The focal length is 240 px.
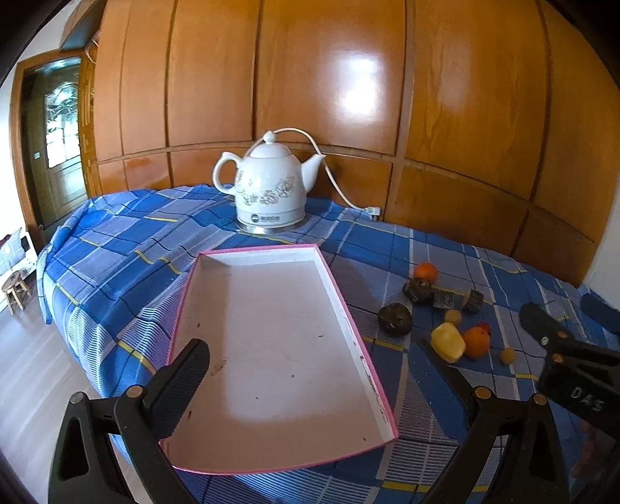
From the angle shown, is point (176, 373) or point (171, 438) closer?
point (176, 373)

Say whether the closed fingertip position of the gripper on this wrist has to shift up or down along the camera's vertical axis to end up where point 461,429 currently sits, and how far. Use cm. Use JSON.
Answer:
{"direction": "down", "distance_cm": 1.7}

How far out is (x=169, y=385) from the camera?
6.7 centimetres

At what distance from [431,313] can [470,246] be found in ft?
0.986

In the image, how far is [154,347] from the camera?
209 millimetres

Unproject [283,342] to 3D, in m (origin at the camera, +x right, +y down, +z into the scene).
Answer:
(-0.027, 0.078, 0.251)

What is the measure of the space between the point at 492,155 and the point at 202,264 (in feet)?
2.138

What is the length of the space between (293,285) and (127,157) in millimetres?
1056

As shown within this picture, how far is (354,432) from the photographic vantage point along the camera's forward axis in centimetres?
17.0

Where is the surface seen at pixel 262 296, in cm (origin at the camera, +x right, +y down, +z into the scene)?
(-6.0, 3.4, 31.1)

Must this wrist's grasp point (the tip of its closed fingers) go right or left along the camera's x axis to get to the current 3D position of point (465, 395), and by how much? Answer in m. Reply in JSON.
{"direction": "right", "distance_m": 0.055}

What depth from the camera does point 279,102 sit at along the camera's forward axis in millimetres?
499

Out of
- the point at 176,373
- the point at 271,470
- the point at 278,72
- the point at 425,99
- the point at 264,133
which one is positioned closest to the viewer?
the point at 176,373

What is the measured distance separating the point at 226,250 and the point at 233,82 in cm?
52.1

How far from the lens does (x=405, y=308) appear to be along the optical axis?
279 millimetres

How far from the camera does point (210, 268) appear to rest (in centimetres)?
35.1

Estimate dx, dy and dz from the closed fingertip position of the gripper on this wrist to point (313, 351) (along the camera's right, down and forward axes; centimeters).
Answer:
(0.6, 5.1, 11.3)

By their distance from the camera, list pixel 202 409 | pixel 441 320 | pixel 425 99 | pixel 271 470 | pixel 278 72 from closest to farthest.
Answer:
pixel 271 470, pixel 202 409, pixel 441 320, pixel 425 99, pixel 278 72

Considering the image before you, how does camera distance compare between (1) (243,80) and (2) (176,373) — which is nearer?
(2) (176,373)

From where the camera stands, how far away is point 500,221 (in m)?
0.456

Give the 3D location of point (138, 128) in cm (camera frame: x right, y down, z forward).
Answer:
(-69.1, -58.1, 65.6)

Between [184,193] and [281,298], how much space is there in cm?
60.6

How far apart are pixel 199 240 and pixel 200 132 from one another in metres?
0.442

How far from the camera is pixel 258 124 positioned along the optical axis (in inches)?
21.65

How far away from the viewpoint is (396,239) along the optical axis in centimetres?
48.2

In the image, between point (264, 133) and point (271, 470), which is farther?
point (264, 133)

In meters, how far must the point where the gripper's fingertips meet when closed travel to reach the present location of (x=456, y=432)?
0.093
